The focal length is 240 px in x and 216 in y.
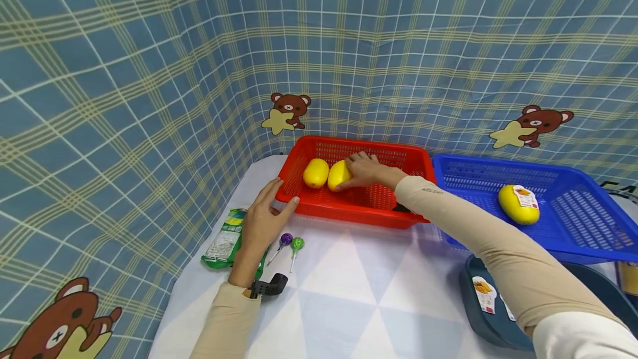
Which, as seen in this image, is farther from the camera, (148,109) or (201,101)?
(201,101)

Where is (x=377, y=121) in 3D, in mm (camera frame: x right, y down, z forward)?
(159, -181, 662)

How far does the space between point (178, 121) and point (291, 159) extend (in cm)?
27.3

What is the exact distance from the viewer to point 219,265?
45.9cm

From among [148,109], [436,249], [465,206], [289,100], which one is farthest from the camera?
[289,100]

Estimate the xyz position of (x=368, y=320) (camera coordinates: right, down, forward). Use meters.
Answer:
(0.082, 0.275, 0.415)

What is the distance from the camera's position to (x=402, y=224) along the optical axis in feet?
1.78

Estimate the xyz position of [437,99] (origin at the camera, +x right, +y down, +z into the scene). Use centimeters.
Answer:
(28.9, -22.2, 58.8)

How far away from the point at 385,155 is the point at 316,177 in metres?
0.26

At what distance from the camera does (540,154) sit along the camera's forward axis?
0.63m

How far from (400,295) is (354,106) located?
1.617 ft

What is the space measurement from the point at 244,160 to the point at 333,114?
0.924 ft

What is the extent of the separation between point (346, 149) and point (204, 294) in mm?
527

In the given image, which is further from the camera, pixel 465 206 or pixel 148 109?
pixel 465 206

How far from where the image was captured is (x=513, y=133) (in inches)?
24.24

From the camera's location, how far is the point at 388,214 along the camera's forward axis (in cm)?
46.6

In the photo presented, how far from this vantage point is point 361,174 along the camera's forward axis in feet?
1.78

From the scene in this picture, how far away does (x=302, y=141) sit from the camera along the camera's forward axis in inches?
25.06

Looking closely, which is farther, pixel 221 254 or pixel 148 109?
pixel 221 254

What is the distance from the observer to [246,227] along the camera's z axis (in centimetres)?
44.7

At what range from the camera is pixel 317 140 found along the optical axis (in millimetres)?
664

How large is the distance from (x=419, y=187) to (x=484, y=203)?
0.33 metres

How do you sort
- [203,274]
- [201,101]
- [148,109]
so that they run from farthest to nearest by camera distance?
1. [203,274]
2. [201,101]
3. [148,109]
